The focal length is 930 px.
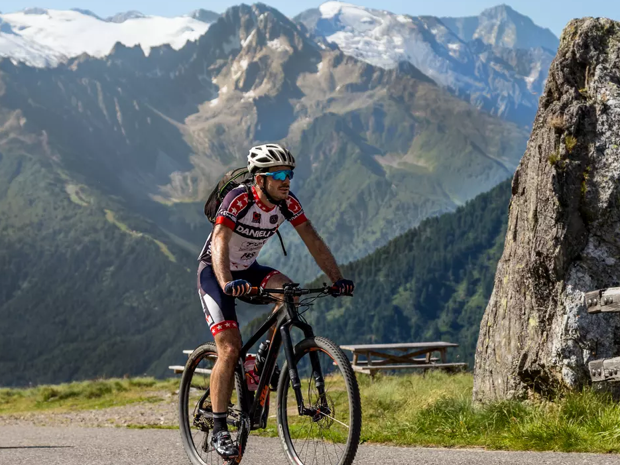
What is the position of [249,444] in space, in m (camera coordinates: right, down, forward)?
(-0.78, 2.75, 12.04)

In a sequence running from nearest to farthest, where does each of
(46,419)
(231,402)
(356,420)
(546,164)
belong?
(356,420)
(231,402)
(546,164)
(46,419)

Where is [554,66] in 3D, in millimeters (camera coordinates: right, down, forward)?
(3592, -2433, 13561)

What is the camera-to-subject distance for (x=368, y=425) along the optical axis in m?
13.3

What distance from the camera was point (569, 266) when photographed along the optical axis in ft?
37.6

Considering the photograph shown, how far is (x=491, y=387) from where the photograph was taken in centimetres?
1185

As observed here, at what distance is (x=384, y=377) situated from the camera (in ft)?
79.7

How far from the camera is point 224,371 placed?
738 centimetres

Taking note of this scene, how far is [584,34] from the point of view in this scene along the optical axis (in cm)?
1337

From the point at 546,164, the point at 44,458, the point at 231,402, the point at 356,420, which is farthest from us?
the point at 546,164

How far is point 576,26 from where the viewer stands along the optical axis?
13.6 meters

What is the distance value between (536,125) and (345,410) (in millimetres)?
7685

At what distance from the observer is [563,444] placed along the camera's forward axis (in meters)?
9.08

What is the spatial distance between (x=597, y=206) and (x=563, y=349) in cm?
201

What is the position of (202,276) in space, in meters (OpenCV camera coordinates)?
(-0.89, 0.37, 7.70)

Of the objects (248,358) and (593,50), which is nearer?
(248,358)

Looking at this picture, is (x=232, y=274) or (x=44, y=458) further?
(x=44, y=458)

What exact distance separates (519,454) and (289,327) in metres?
3.00

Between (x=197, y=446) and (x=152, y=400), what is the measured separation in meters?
19.5

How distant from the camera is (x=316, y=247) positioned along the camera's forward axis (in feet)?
24.7

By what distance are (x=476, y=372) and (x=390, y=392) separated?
516 cm

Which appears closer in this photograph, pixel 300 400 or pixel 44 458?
pixel 300 400

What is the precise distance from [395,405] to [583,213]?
215 inches
